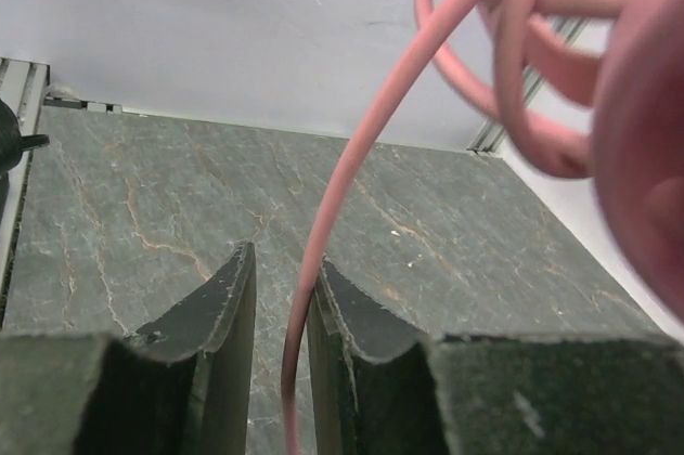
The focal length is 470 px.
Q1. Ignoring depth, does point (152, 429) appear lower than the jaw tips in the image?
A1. yes

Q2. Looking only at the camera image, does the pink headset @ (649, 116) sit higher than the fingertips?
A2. yes

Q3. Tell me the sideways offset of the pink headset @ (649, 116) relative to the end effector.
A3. 0.044 meters to the right

